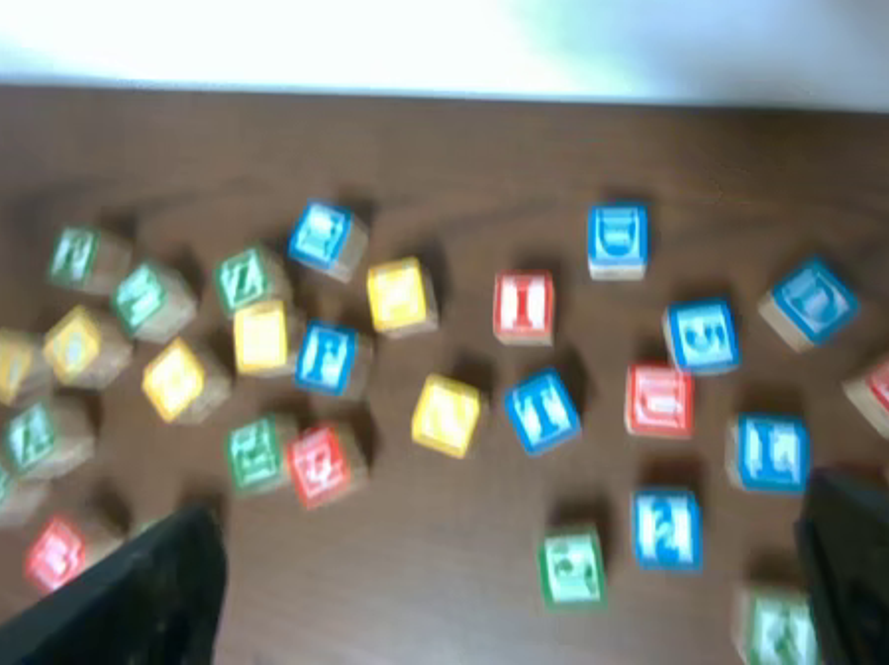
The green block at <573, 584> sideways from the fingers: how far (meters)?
Right by 0.038 m.
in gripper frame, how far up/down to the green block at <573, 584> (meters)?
Down by 0.177 m.
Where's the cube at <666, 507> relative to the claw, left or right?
Right.
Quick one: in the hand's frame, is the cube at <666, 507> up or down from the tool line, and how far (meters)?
Down by 0.144 m.
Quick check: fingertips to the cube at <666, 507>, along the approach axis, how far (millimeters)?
Roughly 167 mm.
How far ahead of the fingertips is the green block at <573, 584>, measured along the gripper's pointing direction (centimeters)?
Roughly 15.2 cm.
